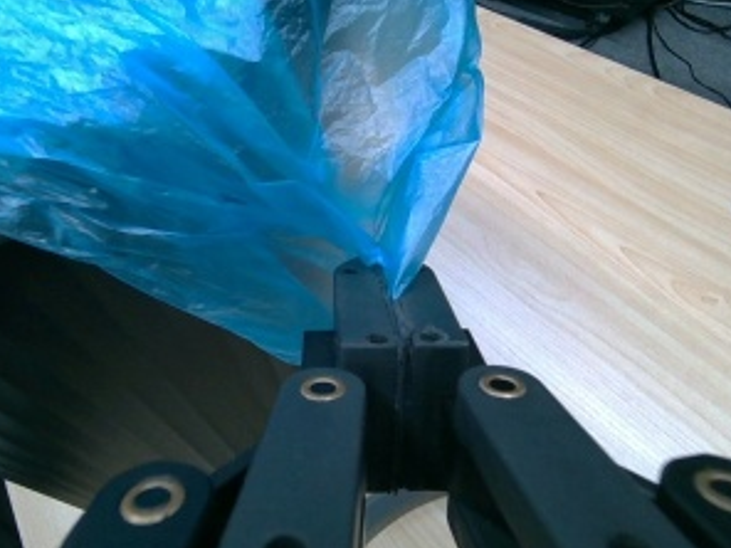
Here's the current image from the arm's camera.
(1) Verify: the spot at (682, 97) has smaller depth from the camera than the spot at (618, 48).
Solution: yes
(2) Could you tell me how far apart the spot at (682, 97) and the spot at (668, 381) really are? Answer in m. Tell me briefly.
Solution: Measured in 3D, the distance from the spot at (682, 97) to the spot at (668, 381) is 0.281 meters.
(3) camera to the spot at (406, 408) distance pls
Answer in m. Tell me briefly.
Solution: Along the camera's viewing axis, the spot at (406, 408) is 0.082 meters out.
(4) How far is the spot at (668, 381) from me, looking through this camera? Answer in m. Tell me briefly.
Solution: The range from the camera to the spot at (668, 381) is 0.322 meters.
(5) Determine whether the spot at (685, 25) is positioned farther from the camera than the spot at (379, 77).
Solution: yes
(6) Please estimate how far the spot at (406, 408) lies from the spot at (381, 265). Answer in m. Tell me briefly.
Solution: The estimated distance from the spot at (381, 265) to the spot at (406, 408) is 0.033 meters.
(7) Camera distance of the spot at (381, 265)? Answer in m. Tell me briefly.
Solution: From the lens, the spot at (381, 265) is about 0.106 meters away.
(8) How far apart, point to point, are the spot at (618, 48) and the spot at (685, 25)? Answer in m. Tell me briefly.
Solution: Straight-line distance, the spot at (618, 48) to the spot at (685, 25): 0.232 meters.
